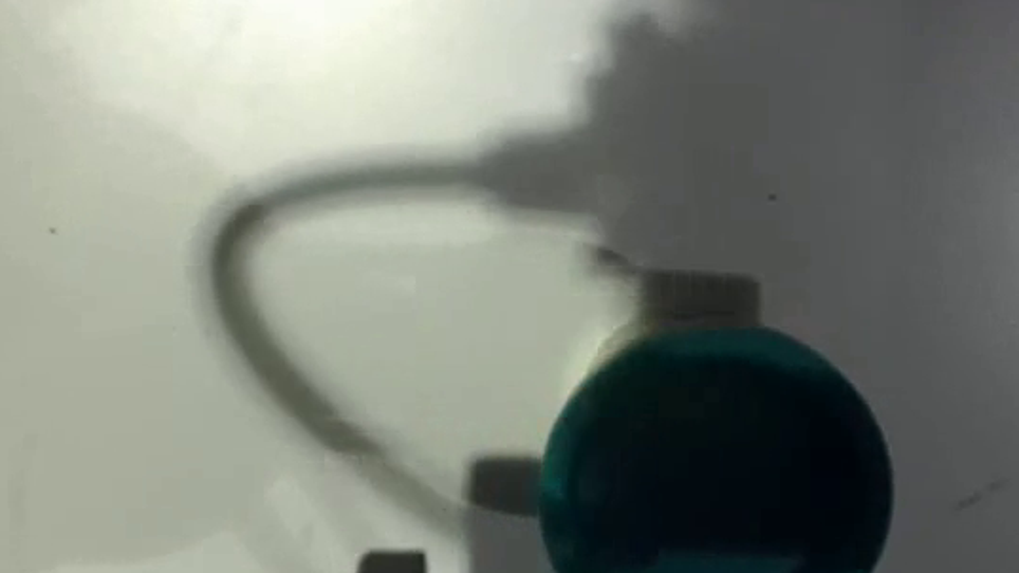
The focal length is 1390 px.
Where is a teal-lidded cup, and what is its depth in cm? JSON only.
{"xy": [718, 462], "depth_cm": 20.3}
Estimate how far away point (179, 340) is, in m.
0.252
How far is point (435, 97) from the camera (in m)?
0.241
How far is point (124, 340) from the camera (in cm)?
25.3
